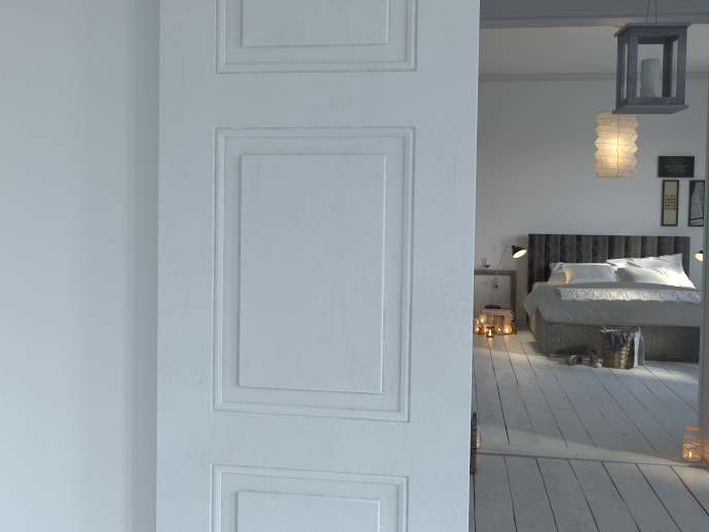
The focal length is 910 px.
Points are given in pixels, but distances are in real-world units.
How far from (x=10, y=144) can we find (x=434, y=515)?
4.07 ft

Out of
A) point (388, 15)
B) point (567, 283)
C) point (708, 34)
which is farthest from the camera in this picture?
point (567, 283)

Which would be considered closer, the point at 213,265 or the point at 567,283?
the point at 213,265

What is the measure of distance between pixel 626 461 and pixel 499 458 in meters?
0.65

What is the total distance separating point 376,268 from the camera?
1880 mm

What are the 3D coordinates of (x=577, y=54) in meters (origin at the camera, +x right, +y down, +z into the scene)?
(2.16, -2.05, 8.96)

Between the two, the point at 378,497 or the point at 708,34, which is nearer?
the point at 378,497

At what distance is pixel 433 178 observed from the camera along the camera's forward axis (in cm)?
186

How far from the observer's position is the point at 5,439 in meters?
2.08

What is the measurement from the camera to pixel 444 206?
1.86m

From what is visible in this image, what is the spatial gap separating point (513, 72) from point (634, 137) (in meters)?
2.93

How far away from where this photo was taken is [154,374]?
203 cm

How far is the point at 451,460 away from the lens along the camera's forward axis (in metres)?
1.89

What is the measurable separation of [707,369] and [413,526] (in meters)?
3.52

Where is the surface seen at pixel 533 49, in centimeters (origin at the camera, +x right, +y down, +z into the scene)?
(168, -203, 866)

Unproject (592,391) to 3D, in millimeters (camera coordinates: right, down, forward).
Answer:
(1722, 913, 6792)

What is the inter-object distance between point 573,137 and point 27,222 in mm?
8935

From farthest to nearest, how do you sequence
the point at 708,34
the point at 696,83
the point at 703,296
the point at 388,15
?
the point at 696,83, the point at 708,34, the point at 703,296, the point at 388,15

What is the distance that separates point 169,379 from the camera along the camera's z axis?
1.95 metres

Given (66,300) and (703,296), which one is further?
(703,296)

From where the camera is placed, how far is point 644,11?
186 inches

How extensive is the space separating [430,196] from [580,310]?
6644mm

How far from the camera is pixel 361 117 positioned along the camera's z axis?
6.12 feet
